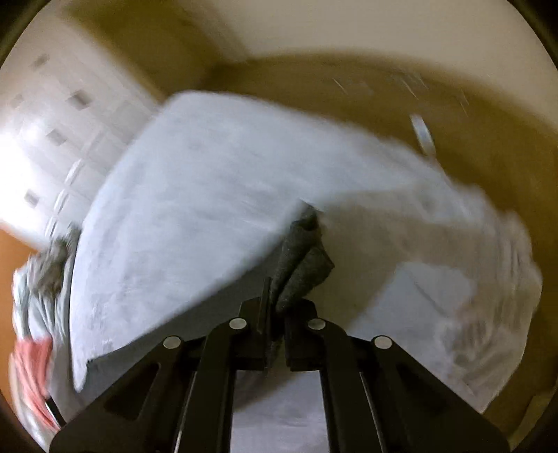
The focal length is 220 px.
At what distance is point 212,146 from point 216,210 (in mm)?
175

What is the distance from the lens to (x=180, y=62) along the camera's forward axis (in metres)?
2.689

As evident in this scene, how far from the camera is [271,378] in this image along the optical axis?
0.152m

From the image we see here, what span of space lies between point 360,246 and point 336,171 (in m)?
0.089

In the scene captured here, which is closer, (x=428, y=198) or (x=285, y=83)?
(x=428, y=198)

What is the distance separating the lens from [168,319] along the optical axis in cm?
24.3

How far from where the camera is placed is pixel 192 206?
1.061 ft

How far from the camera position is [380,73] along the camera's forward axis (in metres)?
0.908

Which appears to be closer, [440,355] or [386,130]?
[440,355]

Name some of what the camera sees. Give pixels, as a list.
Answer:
- pants [300,265]

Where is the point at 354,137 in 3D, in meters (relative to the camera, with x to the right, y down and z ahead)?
(0.090, -0.105, 0.227)

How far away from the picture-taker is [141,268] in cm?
33.5

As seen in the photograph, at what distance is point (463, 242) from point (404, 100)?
95.8 centimetres

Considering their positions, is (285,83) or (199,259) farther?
(285,83)

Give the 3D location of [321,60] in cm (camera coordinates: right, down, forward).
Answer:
(34.5, -132.1, 130.9)

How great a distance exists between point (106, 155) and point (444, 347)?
245.6 cm

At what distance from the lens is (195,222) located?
298 millimetres

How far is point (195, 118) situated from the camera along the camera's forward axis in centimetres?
55.0
